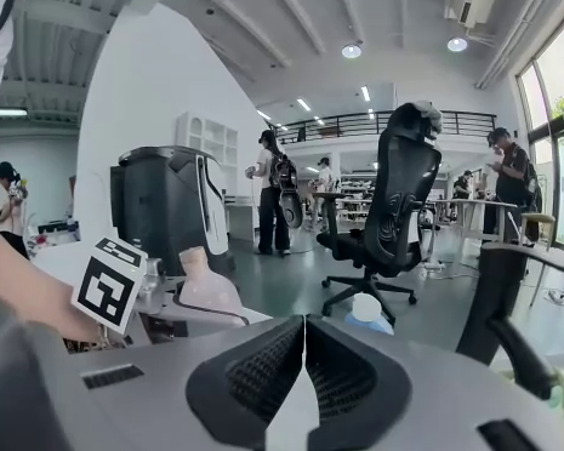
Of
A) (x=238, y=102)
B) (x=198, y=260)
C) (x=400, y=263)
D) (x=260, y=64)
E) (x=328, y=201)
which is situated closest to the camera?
(x=198, y=260)

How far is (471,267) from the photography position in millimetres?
1381

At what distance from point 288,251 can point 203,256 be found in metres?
2.17

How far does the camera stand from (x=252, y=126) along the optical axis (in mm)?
3324

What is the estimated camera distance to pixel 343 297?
1.01 meters

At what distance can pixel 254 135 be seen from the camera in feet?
11.09

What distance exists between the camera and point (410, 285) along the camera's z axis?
124.5 centimetres

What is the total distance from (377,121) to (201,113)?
4912 mm

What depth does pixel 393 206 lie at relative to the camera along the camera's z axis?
80.7 cm

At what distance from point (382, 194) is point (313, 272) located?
1149 mm

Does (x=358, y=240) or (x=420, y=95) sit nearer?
(x=358, y=240)

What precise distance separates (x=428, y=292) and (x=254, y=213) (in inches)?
102.20

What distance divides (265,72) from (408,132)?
6.67 meters

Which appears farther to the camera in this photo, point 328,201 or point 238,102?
point 238,102

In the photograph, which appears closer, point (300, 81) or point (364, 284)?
point (364, 284)

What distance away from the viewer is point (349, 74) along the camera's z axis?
476.1 cm

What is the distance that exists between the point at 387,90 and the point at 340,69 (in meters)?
1.78

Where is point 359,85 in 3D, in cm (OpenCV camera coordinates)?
(254.4, -490.6, 507.5)

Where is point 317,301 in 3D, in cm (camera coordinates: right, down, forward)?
(23.3, 52.3, 118.9)

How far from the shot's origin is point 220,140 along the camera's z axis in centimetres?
264.3

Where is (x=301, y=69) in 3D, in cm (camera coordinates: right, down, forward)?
(48.7, -516.5, 498.0)

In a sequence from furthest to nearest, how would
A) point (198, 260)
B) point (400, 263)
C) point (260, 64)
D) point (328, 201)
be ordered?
point (260, 64)
point (328, 201)
point (400, 263)
point (198, 260)

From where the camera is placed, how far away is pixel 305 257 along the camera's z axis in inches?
85.41
